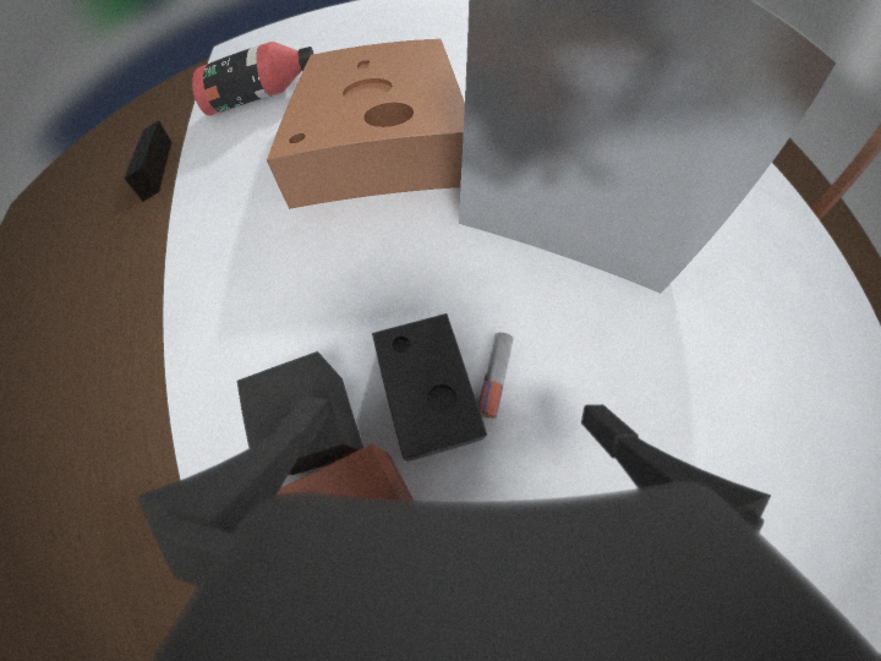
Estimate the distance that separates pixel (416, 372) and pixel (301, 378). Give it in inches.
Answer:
2 in
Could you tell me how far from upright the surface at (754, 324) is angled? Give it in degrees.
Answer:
90°
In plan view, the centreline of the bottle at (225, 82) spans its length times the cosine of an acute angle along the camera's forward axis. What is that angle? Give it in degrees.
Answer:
82°
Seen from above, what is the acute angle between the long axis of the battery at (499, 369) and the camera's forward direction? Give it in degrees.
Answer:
16°
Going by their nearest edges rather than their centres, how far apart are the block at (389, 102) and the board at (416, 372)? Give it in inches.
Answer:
4 in
